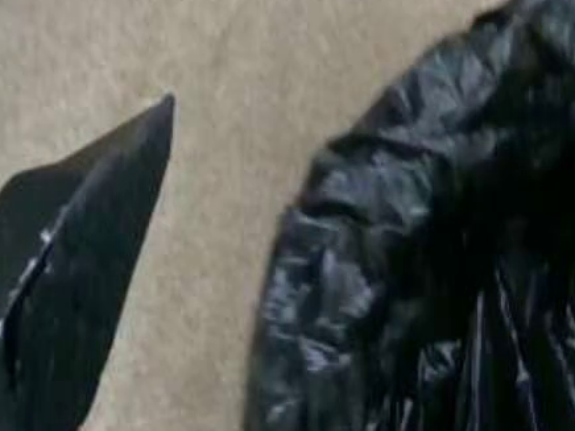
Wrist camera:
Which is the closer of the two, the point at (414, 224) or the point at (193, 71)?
point at (414, 224)
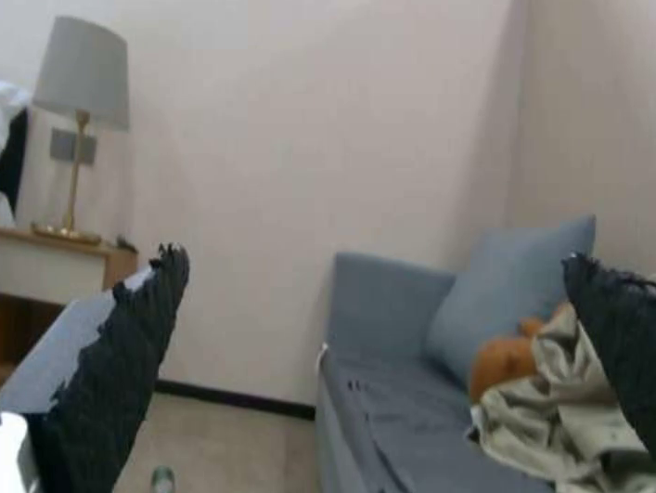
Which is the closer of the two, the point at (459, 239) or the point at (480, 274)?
point at (480, 274)
